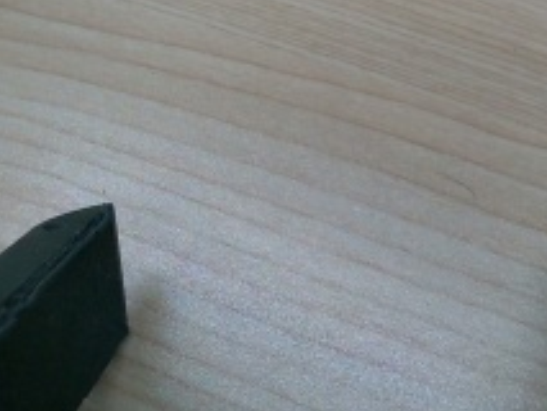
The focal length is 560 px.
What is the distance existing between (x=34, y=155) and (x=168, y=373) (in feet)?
0.179

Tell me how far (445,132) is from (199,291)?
5.9cm

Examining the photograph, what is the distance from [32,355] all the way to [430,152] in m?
0.080

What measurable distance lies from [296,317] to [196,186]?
33 millimetres

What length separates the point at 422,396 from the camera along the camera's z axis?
0.092m

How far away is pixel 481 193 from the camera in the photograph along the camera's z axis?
10.7 centimetres

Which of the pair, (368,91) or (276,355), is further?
(368,91)

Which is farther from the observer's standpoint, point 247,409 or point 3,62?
point 3,62

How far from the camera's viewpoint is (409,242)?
0.104m

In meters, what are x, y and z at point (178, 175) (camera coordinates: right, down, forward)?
(-0.019, -0.006, 0.114)

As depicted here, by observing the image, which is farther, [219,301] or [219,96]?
[219,96]

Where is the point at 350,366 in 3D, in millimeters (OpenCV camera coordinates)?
(13, 27, 95)

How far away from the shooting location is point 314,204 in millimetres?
109

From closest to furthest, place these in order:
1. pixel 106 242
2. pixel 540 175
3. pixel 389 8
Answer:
pixel 106 242 < pixel 540 175 < pixel 389 8

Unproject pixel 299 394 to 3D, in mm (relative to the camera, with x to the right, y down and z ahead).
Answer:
(5, 31, 93)

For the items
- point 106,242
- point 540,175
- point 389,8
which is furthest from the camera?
point 389,8

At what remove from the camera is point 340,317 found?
0.099 m

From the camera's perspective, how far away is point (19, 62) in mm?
131

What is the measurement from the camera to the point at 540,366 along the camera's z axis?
0.092m

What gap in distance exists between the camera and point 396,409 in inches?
3.58

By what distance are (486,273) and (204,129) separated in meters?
0.063

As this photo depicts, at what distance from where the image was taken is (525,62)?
0.396 ft
